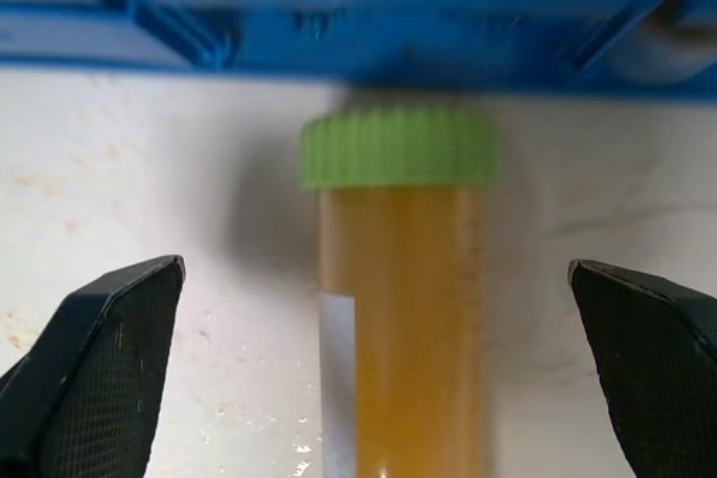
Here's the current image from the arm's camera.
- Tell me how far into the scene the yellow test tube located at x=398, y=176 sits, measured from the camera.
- 3.7in.
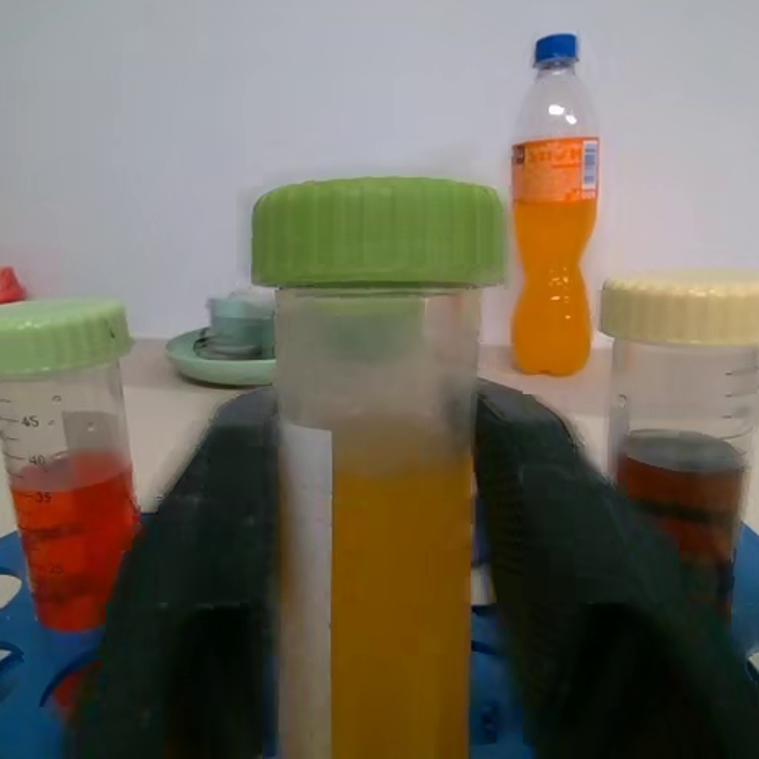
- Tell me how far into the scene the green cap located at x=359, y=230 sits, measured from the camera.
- 2.9in.
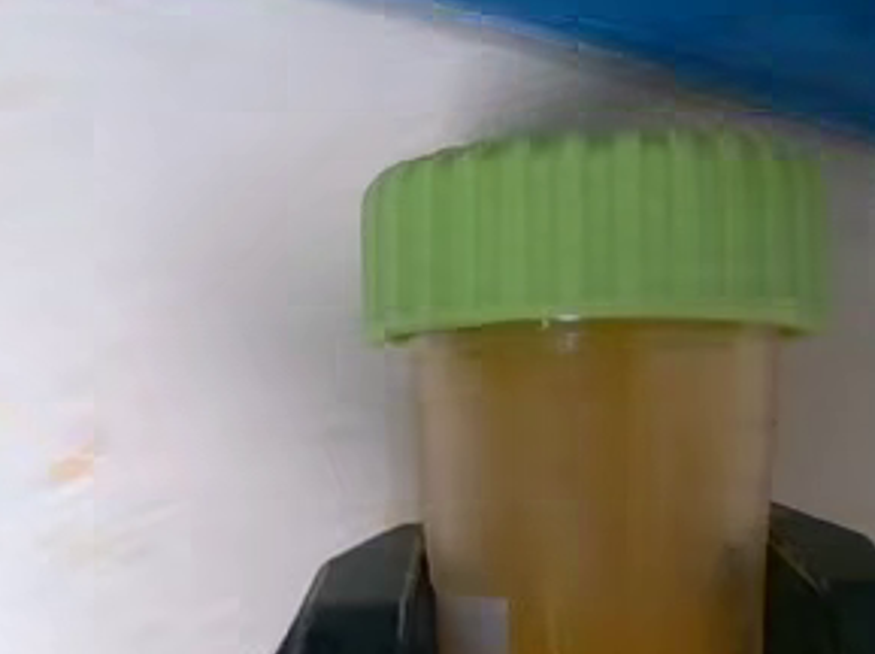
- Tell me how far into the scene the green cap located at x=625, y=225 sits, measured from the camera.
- 3.0in.
